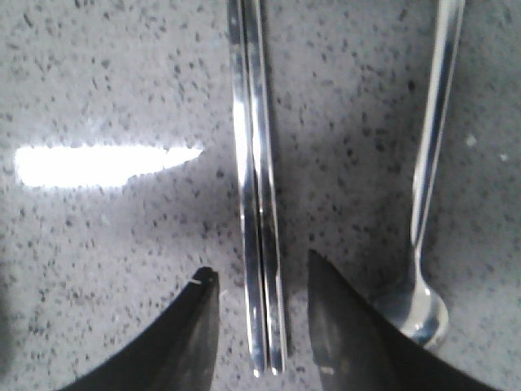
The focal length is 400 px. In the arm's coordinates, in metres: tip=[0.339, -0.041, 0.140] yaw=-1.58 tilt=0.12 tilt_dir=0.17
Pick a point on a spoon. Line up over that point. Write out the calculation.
Spoon: at (411, 305)
Spot straight below the gripper: (268, 257)
Error right in the image ≈ 0.051 m
Error up in the image ≈ -0.020 m
Image right, in the arm's axes = (cos(yaw), sin(yaw)) = (cos(-1.58), sin(-1.58)) = (-0.009, -1.000)
Image up, in the arm's axes = (-sin(yaw), cos(yaw)) = (1.000, -0.009)
Move = error right × image right + error up × image up = 0.051 × (-0.009, -1.000) + (-0.020) × (1.000, -0.009) = (-0.020, -0.051) m
Target = tip + move = (0.339, -0.041) + (-0.020, -0.051) = (0.319, -0.092) m
Length of the move = √((-0.020)² + (-0.051)²) = 0.055 m
Lined up to begin with (within 0.02 m)? 0.055 ≥ 0.02, so no
